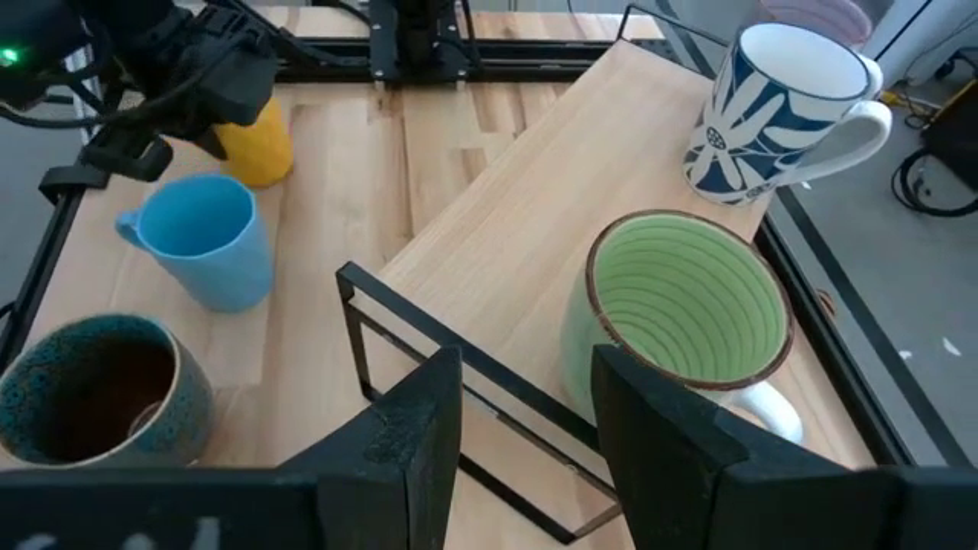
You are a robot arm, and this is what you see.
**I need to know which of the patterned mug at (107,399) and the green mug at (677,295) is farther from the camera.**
the patterned mug

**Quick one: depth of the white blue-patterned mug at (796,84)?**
30.4 centimeters

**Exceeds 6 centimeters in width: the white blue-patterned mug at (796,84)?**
yes

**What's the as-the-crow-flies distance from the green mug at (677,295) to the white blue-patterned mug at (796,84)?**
16.7 centimeters

